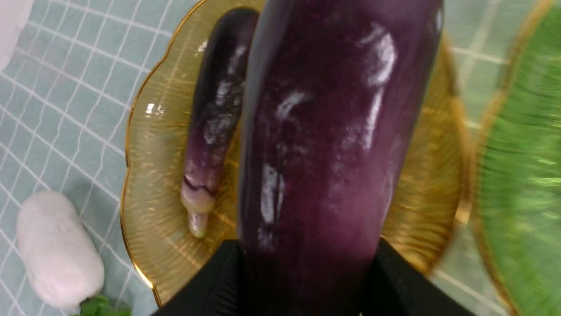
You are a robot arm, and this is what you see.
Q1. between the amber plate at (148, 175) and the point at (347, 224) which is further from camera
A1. the amber plate at (148, 175)

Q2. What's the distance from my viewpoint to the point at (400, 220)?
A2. 217 millimeters

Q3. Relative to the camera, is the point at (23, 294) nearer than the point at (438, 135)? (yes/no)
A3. no

